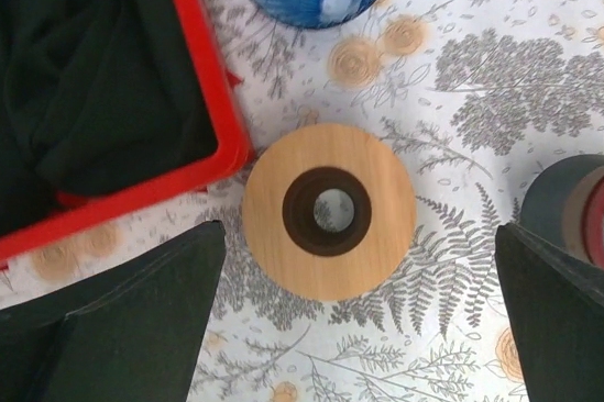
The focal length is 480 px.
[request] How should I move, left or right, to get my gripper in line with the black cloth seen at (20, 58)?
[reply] Left.
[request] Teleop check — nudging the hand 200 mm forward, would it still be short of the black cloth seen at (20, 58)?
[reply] No.
